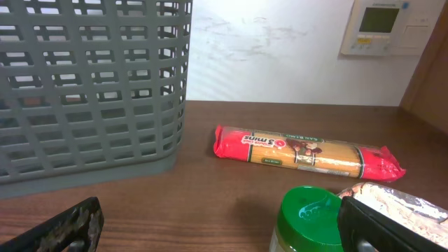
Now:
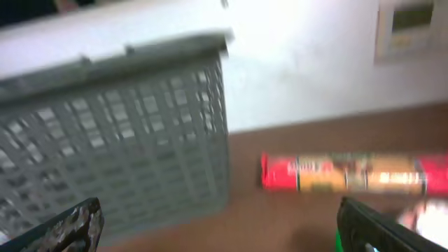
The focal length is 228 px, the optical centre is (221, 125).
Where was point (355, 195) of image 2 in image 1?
[301, 172]
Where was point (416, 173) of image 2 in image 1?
[357, 160]
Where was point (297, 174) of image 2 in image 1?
[250, 147]
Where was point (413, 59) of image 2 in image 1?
[371, 63]
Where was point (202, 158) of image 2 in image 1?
[153, 108]
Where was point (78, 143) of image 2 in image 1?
out of view
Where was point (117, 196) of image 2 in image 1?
[39, 135]
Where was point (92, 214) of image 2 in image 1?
on the gripper
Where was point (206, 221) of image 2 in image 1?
[147, 182]
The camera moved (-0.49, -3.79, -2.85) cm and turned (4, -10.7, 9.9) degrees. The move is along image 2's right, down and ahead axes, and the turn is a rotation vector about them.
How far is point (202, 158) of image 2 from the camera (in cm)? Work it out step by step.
In image 1: (153, 108)
Lens distortion: small
Corrected for the turn = (153, 108) rotated by (-4, 10.7, -9.9) degrees = (197, 132)
Parallax in y = 132 - 158 = -26 px
Pixels from centre = 132 - 125 = 7 px
Depth = (focal length * move down - pixels from centre * move ahead) / parallax = (228 * (-3.79) - 7 * (-2.85)) / (-26) = (-864.12 - (-19.95)) / (-26) = -844.17 / (-26) = 32.5 cm
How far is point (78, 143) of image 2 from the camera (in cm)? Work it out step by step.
In image 1: out of view, so can't triangulate
Depth ≈ 26.8 cm
